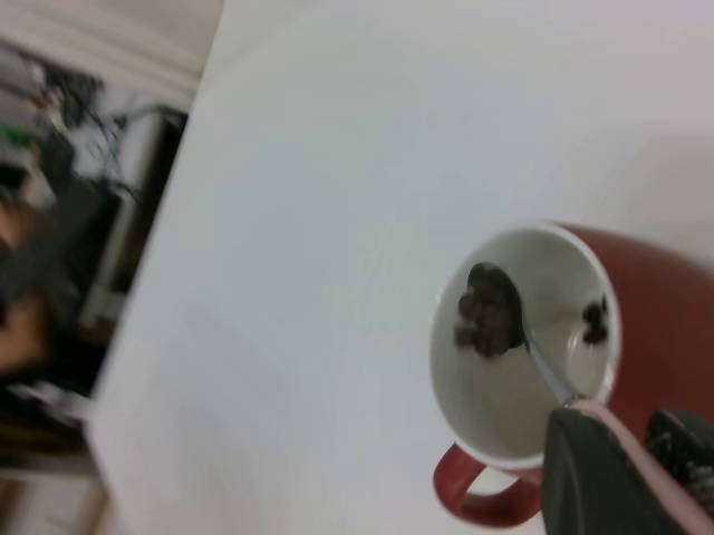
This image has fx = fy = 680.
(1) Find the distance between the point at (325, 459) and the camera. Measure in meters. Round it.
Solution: The camera is 0.43 m from the point at (325, 459).
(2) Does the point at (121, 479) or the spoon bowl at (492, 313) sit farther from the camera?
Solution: The point at (121, 479) is further away.
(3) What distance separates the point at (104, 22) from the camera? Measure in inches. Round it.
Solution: I'd say 29 in.
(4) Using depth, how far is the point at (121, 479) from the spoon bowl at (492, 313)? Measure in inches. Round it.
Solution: About 22 in, straight-line.
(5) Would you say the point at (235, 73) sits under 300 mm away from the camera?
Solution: no
